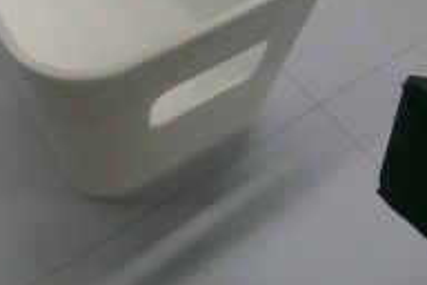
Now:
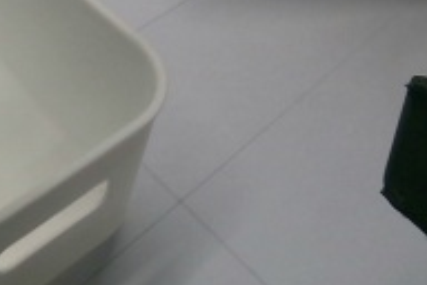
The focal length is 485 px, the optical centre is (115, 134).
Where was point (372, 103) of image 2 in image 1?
out of view
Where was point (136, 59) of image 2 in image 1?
out of view
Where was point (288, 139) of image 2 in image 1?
out of view
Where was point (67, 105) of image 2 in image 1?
out of view
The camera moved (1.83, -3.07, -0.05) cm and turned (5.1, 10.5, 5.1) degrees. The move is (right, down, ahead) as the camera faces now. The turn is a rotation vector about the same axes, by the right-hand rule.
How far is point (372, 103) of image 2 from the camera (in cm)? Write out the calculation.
In image 1: out of view, so can't triangulate
Depth ≈ 26.1 cm
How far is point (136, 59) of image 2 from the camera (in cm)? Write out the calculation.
In image 1: out of view, so can't triangulate
Depth ≈ 14.9 cm
